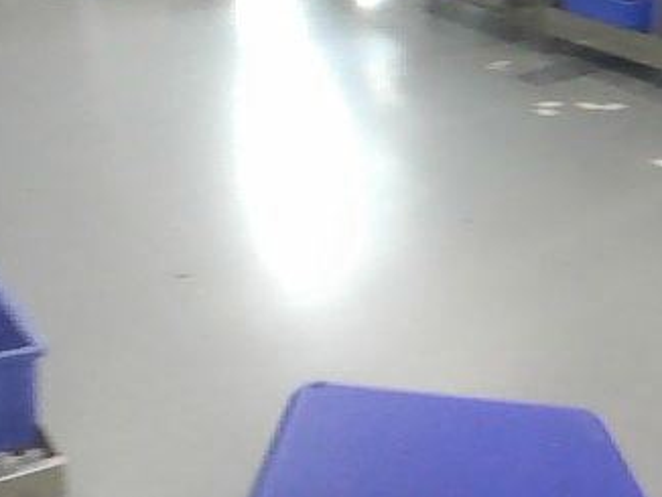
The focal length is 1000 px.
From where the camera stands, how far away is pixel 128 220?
289.0cm

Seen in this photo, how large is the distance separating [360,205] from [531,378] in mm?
1006

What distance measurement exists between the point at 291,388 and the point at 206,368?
0.710ft

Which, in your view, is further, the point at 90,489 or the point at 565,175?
the point at 565,175

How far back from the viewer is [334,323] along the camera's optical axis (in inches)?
88.85

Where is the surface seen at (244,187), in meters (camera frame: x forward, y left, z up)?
(3.045, 0.254, 0.180)

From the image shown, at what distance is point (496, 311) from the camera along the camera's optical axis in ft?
7.314

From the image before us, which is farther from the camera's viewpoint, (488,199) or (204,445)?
(488,199)

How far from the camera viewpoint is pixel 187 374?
6.995ft

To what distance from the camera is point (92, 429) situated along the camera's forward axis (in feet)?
6.571

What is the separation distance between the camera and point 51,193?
122.62 inches

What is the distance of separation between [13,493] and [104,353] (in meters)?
0.660

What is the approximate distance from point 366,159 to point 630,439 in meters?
1.588

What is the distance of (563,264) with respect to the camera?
7.854 ft

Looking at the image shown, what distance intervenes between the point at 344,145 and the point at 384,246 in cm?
76.9

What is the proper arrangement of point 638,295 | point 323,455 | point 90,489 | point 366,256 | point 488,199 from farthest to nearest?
point 488,199, point 366,256, point 638,295, point 90,489, point 323,455

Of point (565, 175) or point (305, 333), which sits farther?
point (565, 175)

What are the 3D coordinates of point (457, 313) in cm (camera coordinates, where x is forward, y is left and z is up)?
(224.0, -28.4, -14.6)

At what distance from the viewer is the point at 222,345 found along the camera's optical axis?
223.6cm

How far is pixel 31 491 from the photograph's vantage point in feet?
5.284

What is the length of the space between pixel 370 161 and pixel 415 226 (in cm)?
50.8

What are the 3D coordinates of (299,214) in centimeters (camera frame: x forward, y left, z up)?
(283.2, 8.7, 9.6)

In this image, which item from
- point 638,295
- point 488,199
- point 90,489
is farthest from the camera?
point 488,199
